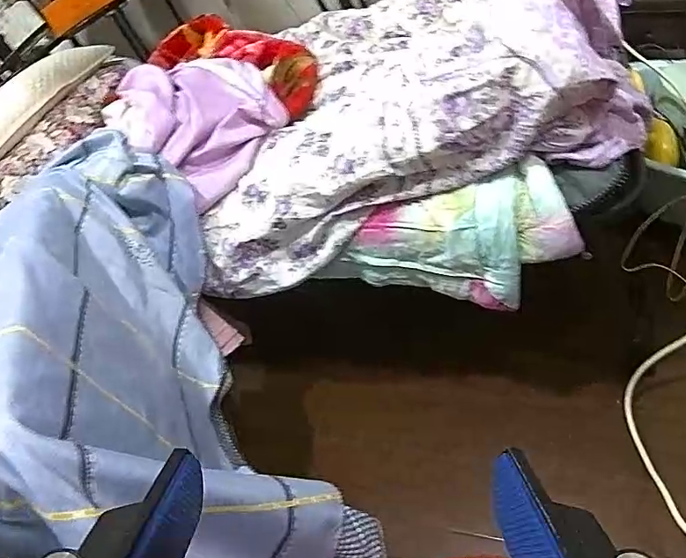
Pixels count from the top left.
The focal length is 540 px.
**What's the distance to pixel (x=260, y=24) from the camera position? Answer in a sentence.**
The distance between the lens and pixel (x=260, y=24) is 1540 millimeters.

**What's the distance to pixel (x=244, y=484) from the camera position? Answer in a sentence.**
The distance between the lens and pixel (x=244, y=484) is 375 millimeters.

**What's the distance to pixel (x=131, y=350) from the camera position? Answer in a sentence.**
The distance between the lens and pixel (x=131, y=350) is 492 millimeters.

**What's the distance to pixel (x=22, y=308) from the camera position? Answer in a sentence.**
The distance between the lens and pixel (x=22, y=308) is 367 millimeters.

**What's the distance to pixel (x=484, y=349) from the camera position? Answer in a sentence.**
The distance between the lens and pixel (x=484, y=349) is 786 millimeters.

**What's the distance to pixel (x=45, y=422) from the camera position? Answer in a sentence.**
The distance between the lens and pixel (x=45, y=422) is 302 millimeters.

